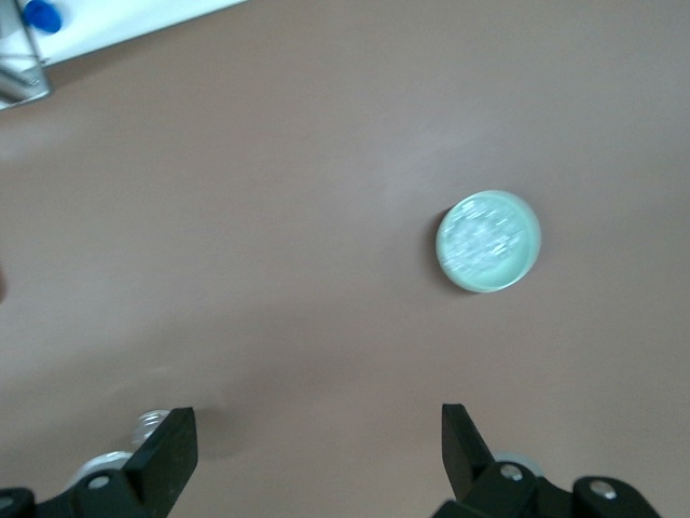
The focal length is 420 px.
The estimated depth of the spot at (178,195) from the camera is 60.7 centimetres.
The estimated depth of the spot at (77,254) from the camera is 60.9 centimetres.
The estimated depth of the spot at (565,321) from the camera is 62.8 centimetres.
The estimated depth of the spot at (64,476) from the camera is 62.6 centimetres.
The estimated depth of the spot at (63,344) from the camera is 61.5 centimetres.
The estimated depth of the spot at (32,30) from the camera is 58.0 centimetres.
